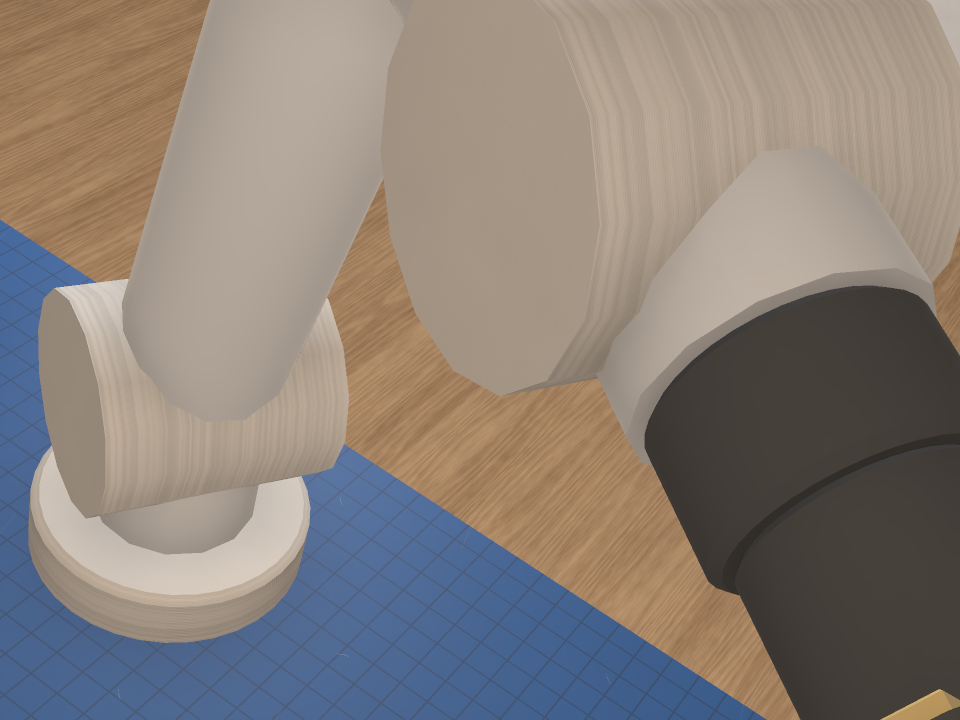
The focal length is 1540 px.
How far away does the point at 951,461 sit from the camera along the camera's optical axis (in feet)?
1.060

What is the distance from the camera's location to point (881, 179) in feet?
1.225

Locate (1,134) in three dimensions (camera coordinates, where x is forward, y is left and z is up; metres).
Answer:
(2.373, 0.735, 0.347)

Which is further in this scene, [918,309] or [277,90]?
[277,90]

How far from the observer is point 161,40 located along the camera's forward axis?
8.792ft

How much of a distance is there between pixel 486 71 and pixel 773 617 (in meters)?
0.142

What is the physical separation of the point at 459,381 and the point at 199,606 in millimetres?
1467

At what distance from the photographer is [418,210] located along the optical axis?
16.01 inches

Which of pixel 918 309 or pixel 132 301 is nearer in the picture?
pixel 918 309

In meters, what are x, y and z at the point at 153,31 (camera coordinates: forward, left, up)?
(2.696, 0.570, 0.574)

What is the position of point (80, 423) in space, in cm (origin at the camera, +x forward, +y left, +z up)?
(68.6, 17.8, -2.8)

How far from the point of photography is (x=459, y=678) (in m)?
0.771

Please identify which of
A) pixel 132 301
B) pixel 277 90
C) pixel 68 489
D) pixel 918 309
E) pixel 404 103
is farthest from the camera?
pixel 68 489

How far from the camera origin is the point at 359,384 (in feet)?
7.006

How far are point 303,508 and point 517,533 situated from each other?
4.019ft

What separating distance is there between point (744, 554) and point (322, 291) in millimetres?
315

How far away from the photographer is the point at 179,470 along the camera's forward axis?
2.232ft

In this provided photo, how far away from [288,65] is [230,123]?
43 mm

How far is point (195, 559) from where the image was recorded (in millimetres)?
743

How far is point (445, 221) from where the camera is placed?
39.5 cm

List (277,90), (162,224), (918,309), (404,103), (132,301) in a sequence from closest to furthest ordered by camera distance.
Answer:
1. (918,309)
2. (404,103)
3. (277,90)
4. (162,224)
5. (132,301)

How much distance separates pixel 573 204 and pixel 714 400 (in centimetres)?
5.3

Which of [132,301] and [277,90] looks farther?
[132,301]
